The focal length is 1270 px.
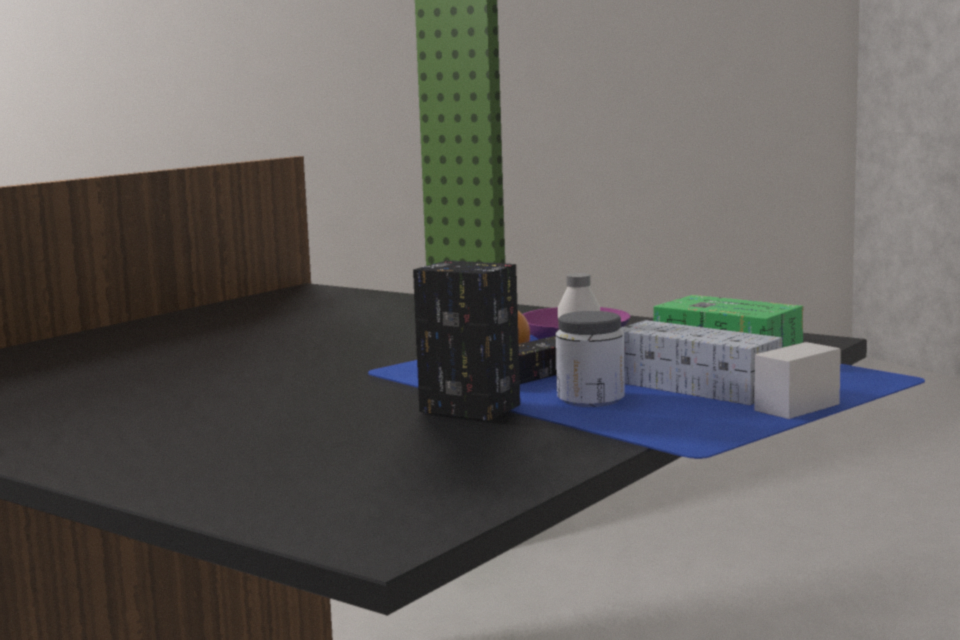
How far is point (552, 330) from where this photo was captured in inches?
68.60

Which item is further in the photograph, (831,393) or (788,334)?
(788,334)

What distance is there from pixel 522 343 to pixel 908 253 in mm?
3563

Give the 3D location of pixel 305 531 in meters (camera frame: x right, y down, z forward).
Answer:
(-0.151, 0.183, 1.099)

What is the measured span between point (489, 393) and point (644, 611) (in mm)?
1514

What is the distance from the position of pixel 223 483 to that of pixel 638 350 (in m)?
0.548

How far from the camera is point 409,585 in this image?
1.004 m

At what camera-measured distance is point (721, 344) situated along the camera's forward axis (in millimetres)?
1457

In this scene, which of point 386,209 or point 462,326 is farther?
point 386,209

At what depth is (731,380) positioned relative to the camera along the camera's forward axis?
1.455 m

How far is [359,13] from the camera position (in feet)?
12.627

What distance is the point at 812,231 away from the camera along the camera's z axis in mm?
4930

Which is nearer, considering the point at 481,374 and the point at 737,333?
the point at 481,374

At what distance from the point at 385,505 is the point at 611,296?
133.22 inches

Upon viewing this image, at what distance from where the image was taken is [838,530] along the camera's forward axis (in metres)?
3.216

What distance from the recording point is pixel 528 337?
1.673 m

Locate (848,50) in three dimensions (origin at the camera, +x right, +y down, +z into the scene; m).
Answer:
(1.416, -1.036, 4.883)
